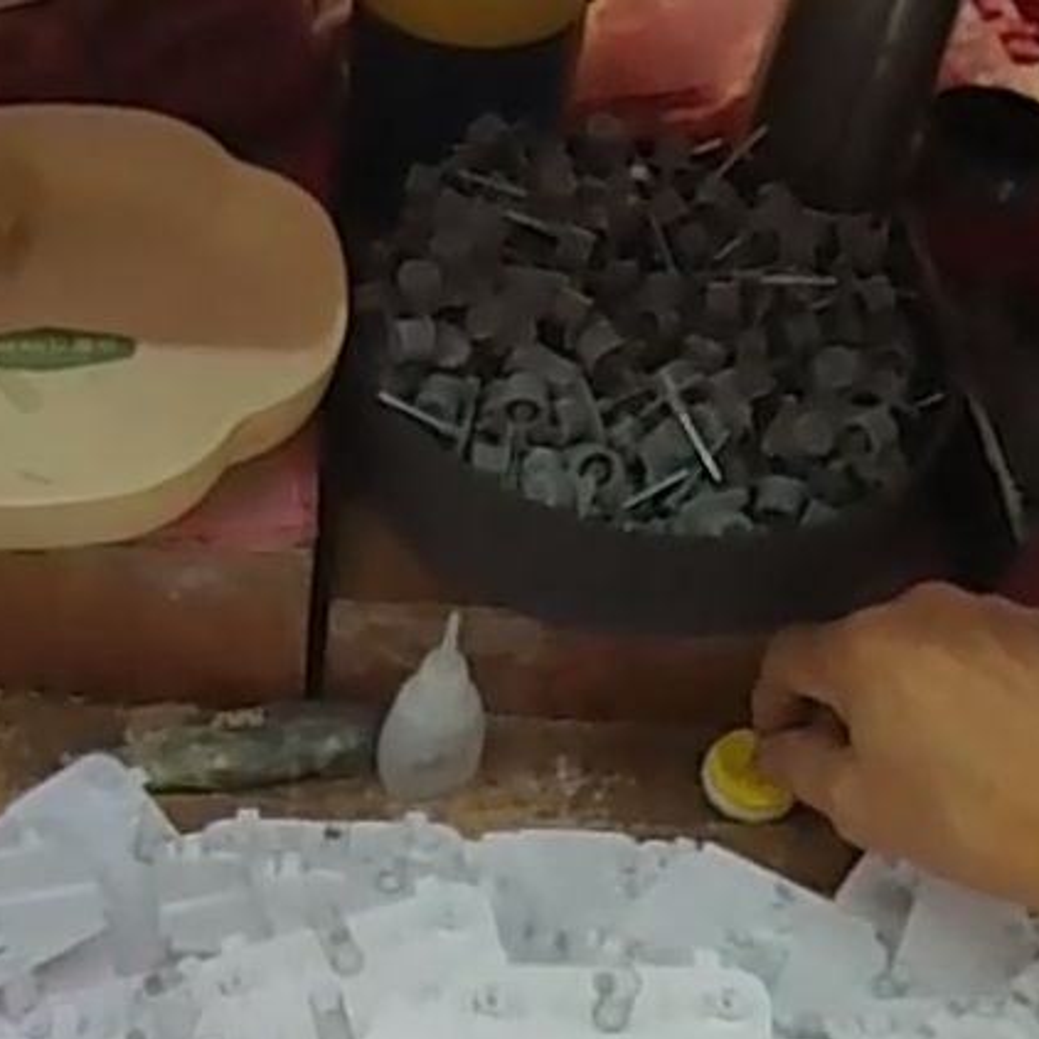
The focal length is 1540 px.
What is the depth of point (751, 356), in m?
0.519
